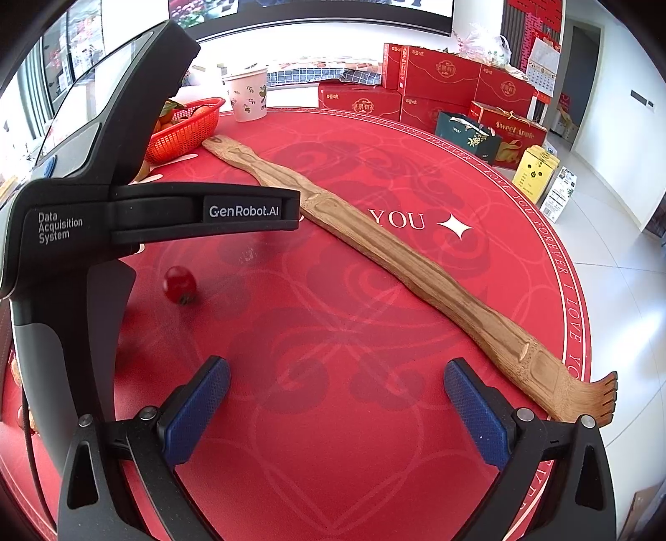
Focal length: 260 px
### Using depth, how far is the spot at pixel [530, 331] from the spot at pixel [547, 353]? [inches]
0.8

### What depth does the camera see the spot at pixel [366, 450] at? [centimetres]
8.9

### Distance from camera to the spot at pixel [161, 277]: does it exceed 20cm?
No.

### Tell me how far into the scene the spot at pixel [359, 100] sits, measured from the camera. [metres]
1.096

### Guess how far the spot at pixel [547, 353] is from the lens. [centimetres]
10.0

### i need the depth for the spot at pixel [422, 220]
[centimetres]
18.0

